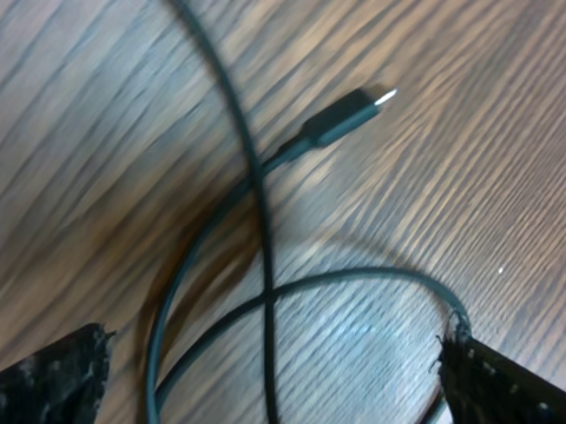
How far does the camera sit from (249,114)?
129 millimetres

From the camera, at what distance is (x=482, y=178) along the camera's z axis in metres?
0.154

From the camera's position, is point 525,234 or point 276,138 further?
point 525,234

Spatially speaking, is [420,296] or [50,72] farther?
[420,296]

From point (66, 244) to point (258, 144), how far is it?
0.231ft

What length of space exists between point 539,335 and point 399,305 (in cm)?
7.5

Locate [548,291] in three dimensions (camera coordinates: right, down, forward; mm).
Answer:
(119, 36, 170)

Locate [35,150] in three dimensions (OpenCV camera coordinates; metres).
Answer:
(-0.076, -0.019, 0.116)

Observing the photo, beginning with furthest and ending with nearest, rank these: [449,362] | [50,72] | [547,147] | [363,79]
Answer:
[547,147] > [363,79] > [50,72] > [449,362]

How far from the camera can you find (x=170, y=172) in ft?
0.414

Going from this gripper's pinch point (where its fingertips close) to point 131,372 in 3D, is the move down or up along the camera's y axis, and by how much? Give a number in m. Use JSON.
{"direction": "down", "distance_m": 0.022}

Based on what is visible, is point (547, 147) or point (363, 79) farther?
point (547, 147)

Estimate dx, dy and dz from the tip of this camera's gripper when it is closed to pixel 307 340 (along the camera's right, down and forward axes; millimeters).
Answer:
(11, 15, 51)

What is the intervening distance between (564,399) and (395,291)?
90mm

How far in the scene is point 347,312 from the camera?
0.488ft

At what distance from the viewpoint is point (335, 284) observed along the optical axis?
0.146 m

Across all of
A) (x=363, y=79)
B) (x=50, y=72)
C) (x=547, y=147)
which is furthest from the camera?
(x=547, y=147)

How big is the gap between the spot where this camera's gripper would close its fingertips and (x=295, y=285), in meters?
0.048

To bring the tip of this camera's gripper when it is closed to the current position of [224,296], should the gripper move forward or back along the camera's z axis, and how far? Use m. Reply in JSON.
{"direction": "forward", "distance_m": 0.041}

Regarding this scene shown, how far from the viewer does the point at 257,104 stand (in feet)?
0.425

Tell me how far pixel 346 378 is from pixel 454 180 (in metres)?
0.090

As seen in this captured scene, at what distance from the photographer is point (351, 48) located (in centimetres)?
13.4

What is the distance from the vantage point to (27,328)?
12.3 cm

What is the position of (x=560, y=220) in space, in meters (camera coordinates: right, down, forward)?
(0.121, 0.004, 0.166)

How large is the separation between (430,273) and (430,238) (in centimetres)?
1.5

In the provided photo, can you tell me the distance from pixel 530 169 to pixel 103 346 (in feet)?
0.554

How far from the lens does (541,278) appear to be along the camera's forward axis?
0.168 m
